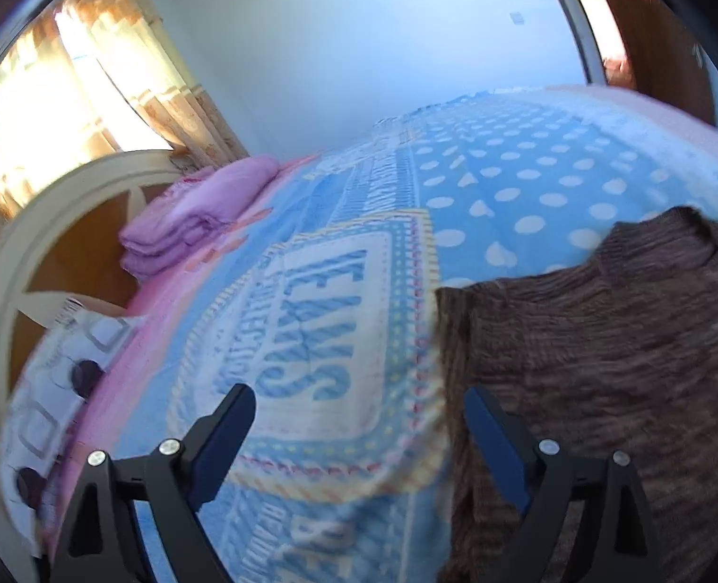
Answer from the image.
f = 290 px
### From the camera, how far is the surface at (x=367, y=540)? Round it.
Along the camera's viewing axis, the surface at (x=367, y=540) is 4 inches out.

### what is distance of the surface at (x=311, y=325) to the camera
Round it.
From where the picture was taken, the surface at (x=311, y=325) is about 10 inches away.

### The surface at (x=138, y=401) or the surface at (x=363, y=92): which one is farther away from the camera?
Between the surface at (x=138, y=401) and the surface at (x=363, y=92), the one lying at greater depth is the surface at (x=363, y=92).

